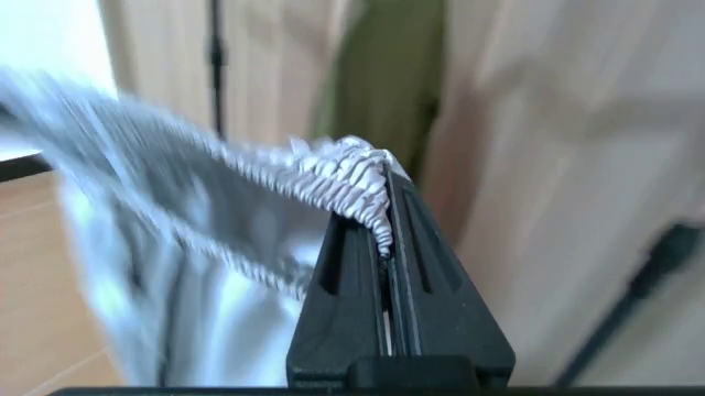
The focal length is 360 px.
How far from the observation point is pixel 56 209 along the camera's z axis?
119.7 cm

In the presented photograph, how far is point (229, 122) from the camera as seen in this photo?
2.552 feet

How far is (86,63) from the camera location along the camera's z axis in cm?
84.0

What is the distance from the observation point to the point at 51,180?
1120 mm
